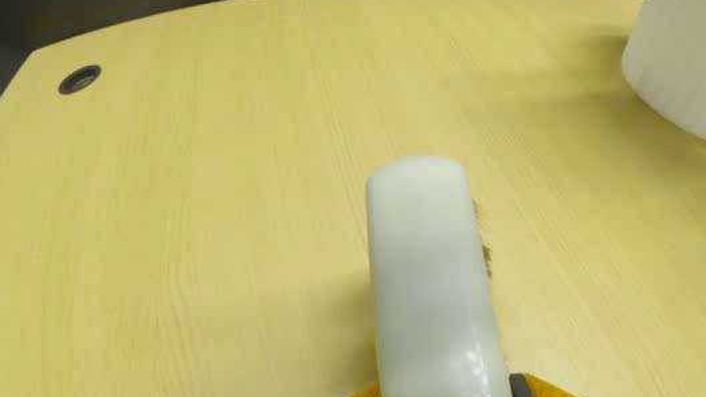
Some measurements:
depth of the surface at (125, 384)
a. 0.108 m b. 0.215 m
b.
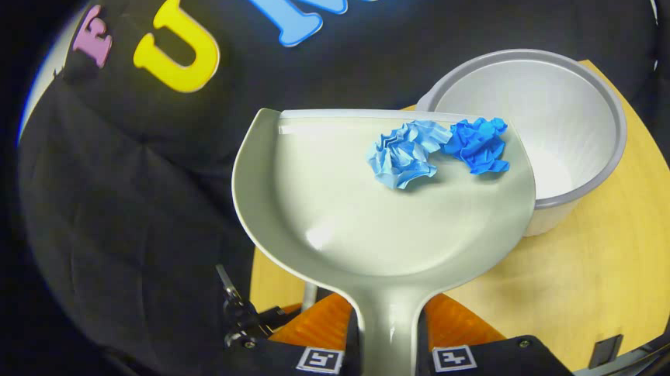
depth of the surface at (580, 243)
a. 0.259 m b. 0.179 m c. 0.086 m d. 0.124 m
a.
